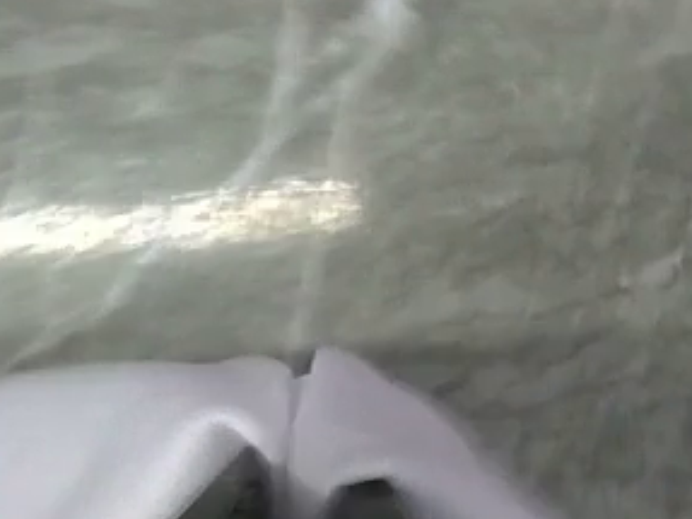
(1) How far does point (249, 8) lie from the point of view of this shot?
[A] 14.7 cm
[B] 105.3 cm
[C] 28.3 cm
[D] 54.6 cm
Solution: C
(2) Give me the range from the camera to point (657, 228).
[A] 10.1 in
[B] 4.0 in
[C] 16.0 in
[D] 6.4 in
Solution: A
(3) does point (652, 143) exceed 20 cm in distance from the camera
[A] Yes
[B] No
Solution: A
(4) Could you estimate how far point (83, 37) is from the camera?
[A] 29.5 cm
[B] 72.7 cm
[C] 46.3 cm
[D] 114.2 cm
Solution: A
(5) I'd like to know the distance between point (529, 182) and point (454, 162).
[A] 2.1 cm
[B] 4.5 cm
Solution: A
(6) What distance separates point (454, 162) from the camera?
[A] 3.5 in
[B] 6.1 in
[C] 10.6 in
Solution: C
